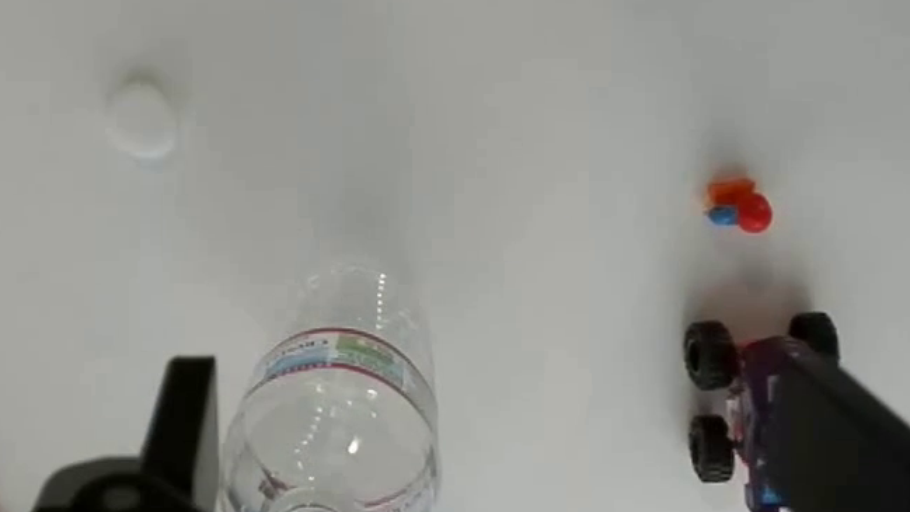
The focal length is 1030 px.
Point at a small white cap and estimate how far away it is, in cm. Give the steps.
Pixel: (142, 119)
Edge pixels: (115, 88), (168, 153)
Apparent span = √((168 - 115)² + (153 - 88)²) = 84 px
Real span ≈ 3.4 cm
Depth = focal length · real span / apparent span = 1030 · 3.4 / 84 = 41.7 cm
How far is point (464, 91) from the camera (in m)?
0.404
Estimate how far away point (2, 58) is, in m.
0.419
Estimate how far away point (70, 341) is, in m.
0.441
